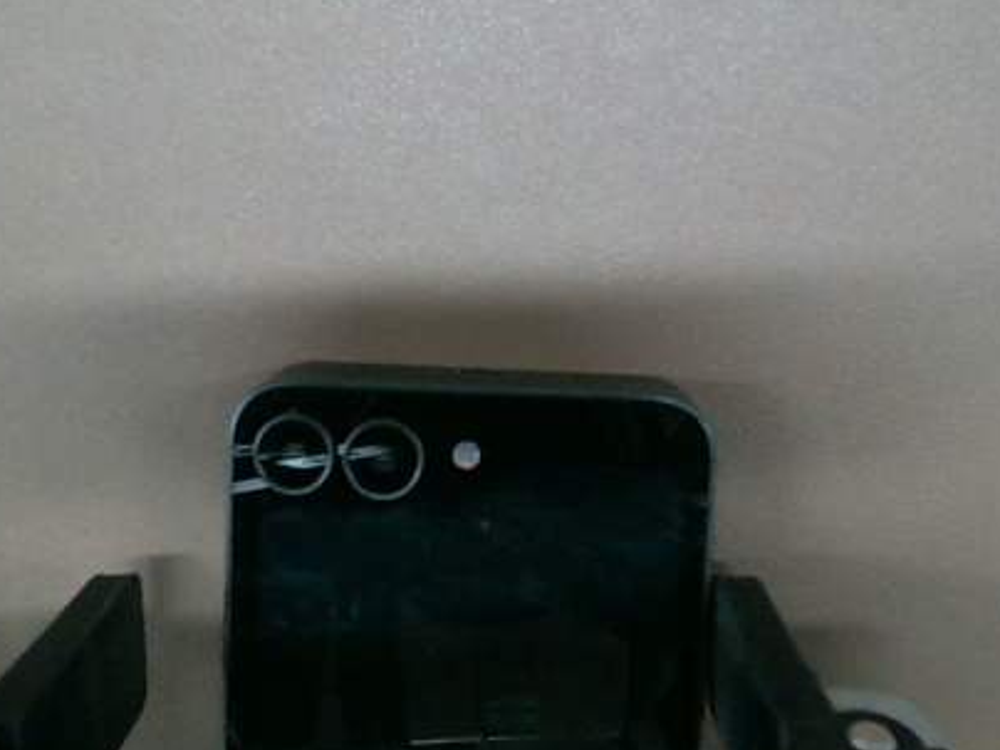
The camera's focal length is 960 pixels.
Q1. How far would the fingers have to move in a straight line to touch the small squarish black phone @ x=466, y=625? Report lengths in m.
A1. 0.029

